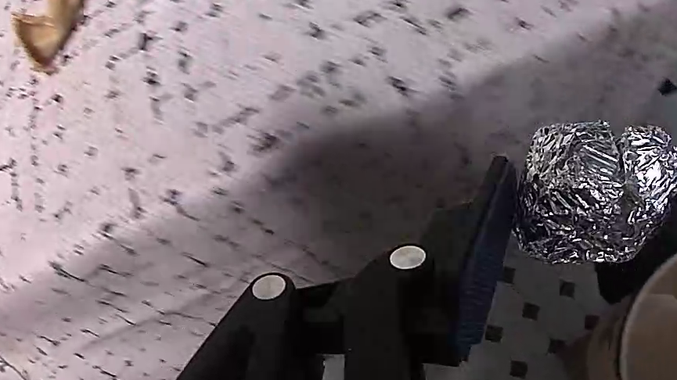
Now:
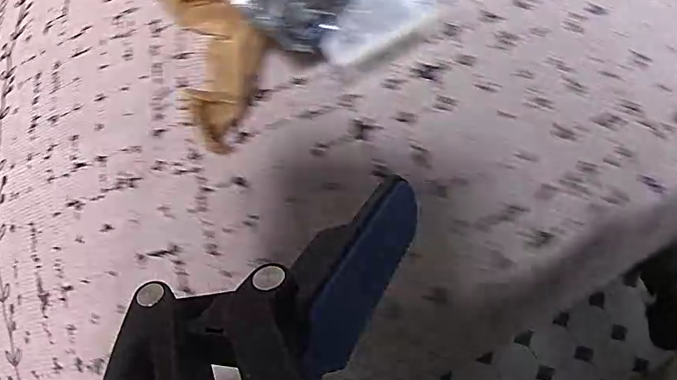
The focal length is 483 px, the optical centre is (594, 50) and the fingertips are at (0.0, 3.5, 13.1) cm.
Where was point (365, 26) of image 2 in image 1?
out of view
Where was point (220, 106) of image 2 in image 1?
[41, 28]
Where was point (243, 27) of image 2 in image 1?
out of view
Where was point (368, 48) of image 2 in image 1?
out of view
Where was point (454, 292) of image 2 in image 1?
[187, 196]
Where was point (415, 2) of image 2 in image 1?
out of view
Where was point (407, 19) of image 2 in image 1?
out of view
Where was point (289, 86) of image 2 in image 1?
[103, 9]
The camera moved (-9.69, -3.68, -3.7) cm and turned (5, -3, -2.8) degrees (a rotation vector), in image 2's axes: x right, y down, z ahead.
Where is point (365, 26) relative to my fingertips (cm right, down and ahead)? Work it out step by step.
In image 1: out of view, so can't triangulate
Estimated depth ~ 20.9 cm
Right of the camera ~ -10.8 cm
Down from the camera ~ -1.1 cm
From the fingertips = (right, down, depth) - fingertips = (-10.8, -1.1, 20.9) - (0.0, 3.5, 13.1) = (-10.8, -4.6, 7.8) cm
Would the fingertips close on that exact spot? no
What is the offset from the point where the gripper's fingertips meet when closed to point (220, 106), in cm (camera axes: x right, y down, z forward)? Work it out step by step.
In image 1: (41, 28)
Lens distortion: too large to triangulate
Estimated depth ~ 16.3 cm
Right of the camera ~ -16.4 cm
Down from the camera ~ 2.4 cm
From the fingertips = (right, down, depth) - fingertips = (-16.4, 2.4, 16.3) - (0.0, 3.5, 13.1) = (-16.4, -1.1, 3.2) cm
Would the fingertips close on that exact spot? no
